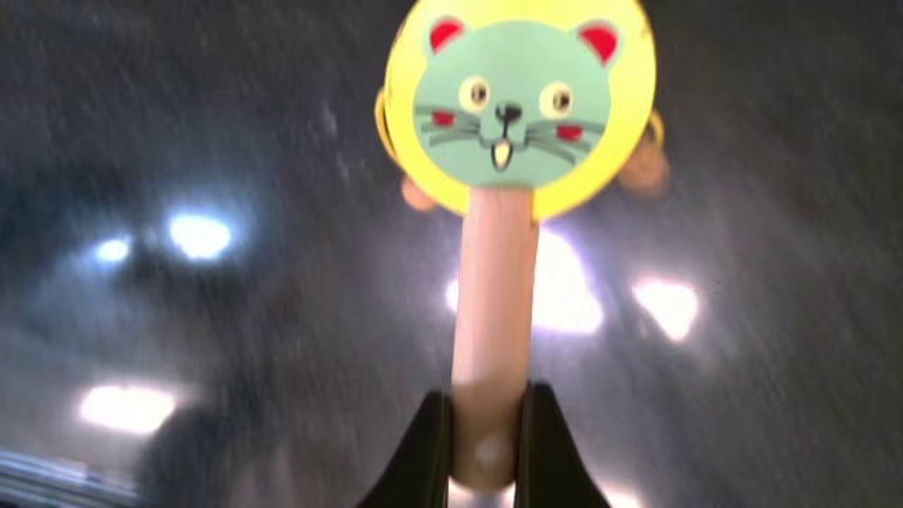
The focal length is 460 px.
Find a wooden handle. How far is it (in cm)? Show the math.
Pixel: (500, 237)
Opposite edges: (456, 336), (529, 342)
Apparent size = sqrt((529 - 456)**2 + (342 - 336)**2) = 73 px
Actual size ~ 1.5 cm
Distance = focal length * actual size / apparent size = 460 * 1.5 / 73 = 9.5 cm
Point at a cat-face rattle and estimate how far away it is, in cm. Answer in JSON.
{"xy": [515, 100], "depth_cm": 8.8}
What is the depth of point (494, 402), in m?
0.088
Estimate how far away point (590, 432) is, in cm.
24.6
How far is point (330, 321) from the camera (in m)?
0.256
